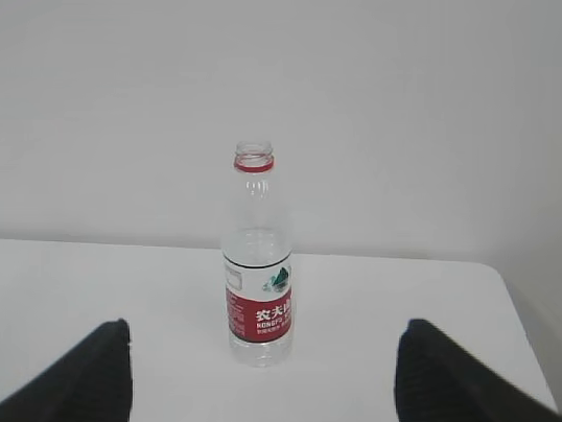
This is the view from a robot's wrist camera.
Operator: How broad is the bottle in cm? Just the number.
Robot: 5.8
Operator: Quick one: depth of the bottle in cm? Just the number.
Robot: 42.5
